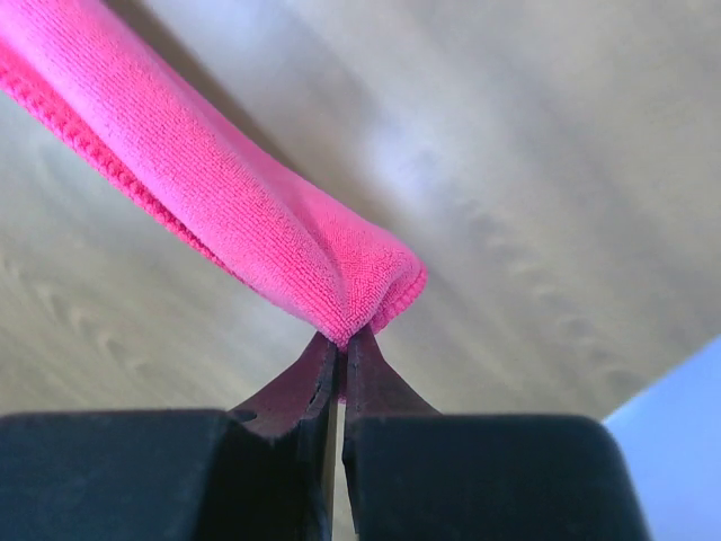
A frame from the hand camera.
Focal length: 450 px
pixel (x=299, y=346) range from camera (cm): 27.8
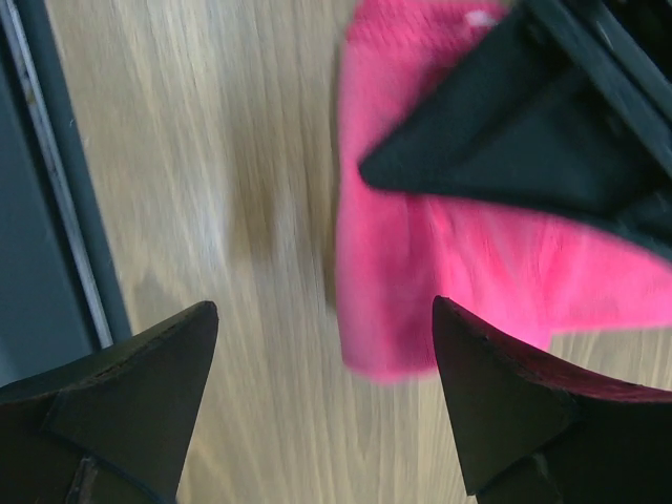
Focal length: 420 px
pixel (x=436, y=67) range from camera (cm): 16.1
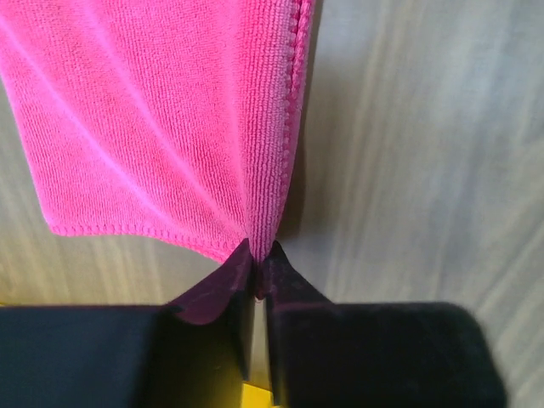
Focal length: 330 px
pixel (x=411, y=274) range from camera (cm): 14.6
